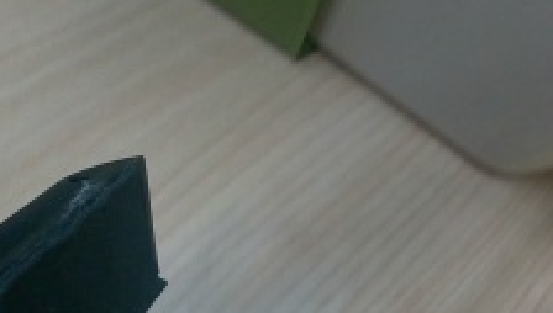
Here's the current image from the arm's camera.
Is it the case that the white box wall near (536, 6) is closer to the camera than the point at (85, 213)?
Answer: No
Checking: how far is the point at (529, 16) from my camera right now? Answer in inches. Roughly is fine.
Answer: 4 inches
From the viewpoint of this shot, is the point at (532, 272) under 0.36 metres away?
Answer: Yes
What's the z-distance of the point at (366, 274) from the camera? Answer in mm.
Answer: 151 millimetres
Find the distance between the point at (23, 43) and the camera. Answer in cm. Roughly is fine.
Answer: 23 centimetres
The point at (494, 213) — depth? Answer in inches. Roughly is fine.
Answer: 6 inches
